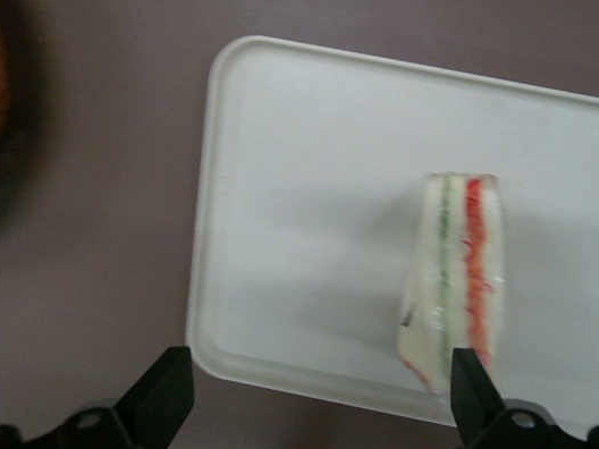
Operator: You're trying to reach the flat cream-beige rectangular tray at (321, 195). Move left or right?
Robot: Left
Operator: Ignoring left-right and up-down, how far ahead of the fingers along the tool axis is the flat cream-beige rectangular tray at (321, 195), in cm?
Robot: About 17.2 centimeters
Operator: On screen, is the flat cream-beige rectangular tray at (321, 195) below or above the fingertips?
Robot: Above
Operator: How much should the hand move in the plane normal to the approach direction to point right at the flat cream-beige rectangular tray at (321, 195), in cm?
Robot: Left: 1.4 centimeters, up: 3.8 centimeters
